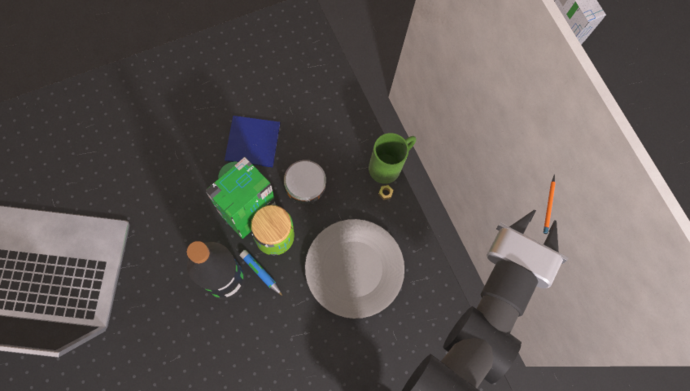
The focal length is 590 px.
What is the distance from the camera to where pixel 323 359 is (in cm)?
112.7

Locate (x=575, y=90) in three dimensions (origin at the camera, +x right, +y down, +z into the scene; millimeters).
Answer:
(430, -195, 1102)

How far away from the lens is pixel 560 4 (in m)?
2.14

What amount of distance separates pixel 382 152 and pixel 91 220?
1.969 ft

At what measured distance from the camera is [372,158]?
3.828ft

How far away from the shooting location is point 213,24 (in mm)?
2253

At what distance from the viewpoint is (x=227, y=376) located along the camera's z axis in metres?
1.11

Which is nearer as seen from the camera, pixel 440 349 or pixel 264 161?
pixel 440 349

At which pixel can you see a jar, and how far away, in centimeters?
(272, 230), 108.1 centimeters

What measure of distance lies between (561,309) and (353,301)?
2.199 feet

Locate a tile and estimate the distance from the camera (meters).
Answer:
(252, 141), 1.236 meters

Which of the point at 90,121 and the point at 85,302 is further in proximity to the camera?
the point at 90,121

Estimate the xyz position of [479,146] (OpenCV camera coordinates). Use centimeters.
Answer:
(36.6, -13.4, 160.7)

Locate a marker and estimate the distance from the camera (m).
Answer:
(259, 271), 1.151 m

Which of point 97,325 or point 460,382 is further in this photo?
point 97,325

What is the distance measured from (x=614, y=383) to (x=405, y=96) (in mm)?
1182

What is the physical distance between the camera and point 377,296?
3.793ft

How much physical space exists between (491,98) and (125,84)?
2.761 feet

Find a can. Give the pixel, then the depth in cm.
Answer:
[304, 182], 118.7 cm

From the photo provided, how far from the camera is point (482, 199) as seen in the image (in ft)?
5.72

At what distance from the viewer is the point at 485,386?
1129 millimetres
